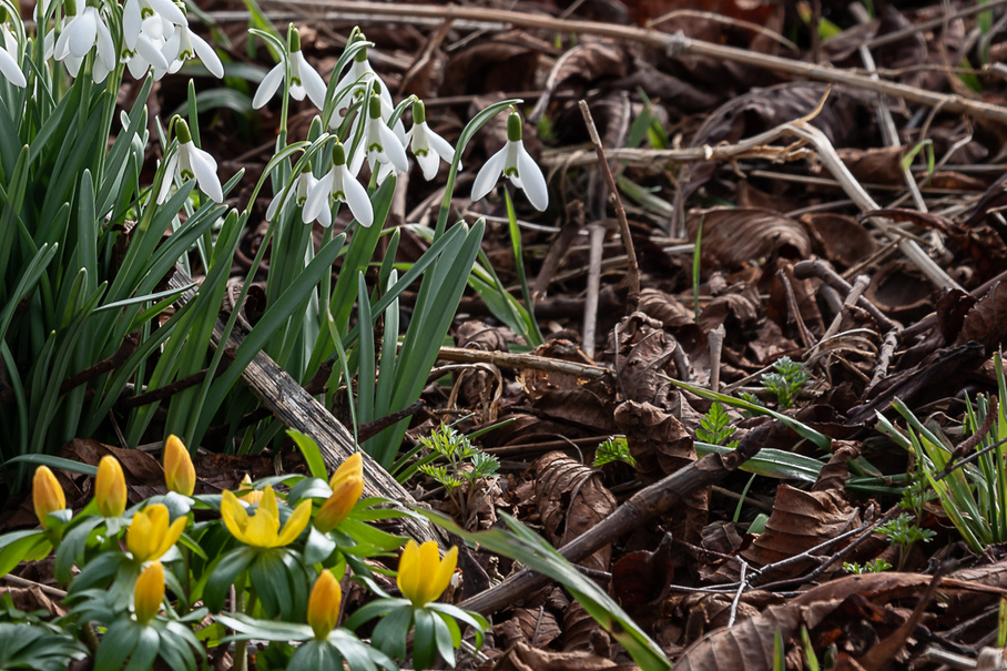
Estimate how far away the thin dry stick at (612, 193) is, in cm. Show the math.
Edge pixels: (583, 99), (635, 309)
Actual span ~ 7.1 cm
Span in pixels = sqrt((635 - 583)**2 + (309 - 99)**2) = 216 px
Focal length ~ 5600 px
Distance = focal length * actual span / span in pixels = 5600 * 7.1 / 216 = 184.1 cm
